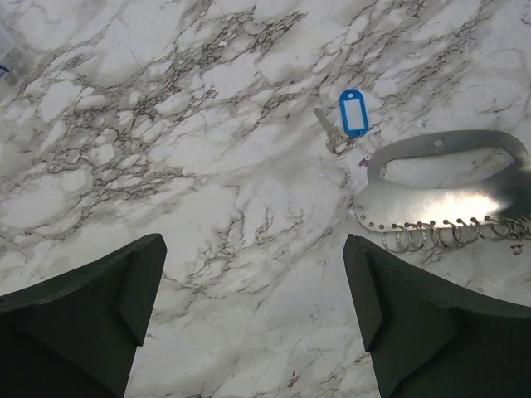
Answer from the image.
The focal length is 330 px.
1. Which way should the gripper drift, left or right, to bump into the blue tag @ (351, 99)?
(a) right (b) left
a
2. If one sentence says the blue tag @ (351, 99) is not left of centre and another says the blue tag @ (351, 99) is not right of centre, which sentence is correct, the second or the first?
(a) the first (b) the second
a
